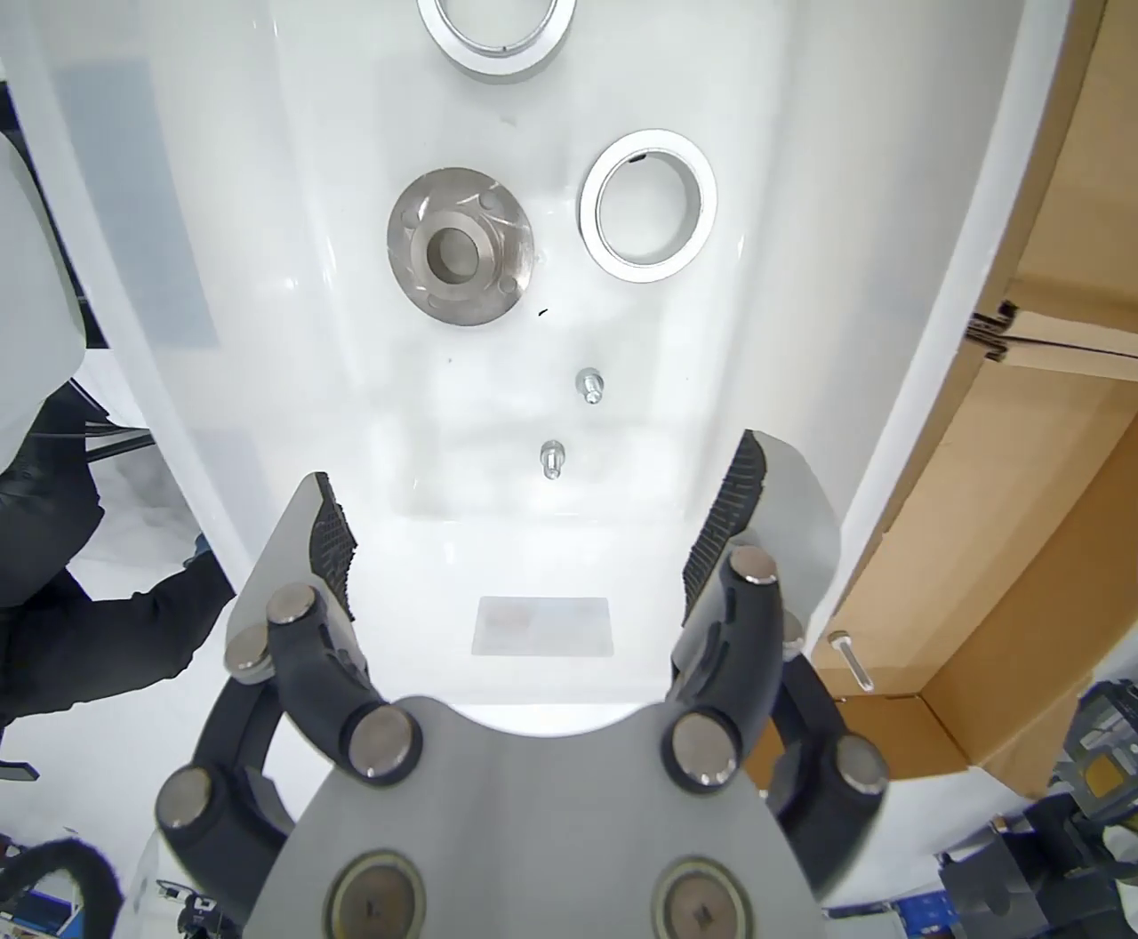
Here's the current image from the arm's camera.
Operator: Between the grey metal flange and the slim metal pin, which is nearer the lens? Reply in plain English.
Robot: Between the slim metal pin and the grey metal flange, the one more in the foreground is the grey metal flange.
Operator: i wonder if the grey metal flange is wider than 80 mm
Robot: No.
